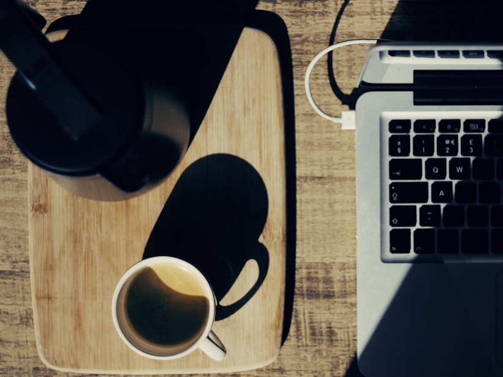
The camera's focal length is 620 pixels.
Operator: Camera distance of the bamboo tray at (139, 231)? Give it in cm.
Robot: That's 47.8cm.
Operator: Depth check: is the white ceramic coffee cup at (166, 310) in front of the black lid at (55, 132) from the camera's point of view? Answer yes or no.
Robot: No
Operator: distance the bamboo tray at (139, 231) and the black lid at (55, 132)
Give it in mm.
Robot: About 118mm, straight-line.
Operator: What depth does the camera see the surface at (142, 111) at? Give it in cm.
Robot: 39.2cm, roughly.
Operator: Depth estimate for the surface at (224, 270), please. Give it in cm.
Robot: The depth is 48.1cm.
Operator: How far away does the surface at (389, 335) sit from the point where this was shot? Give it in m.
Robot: Its depth is about 0.484m.
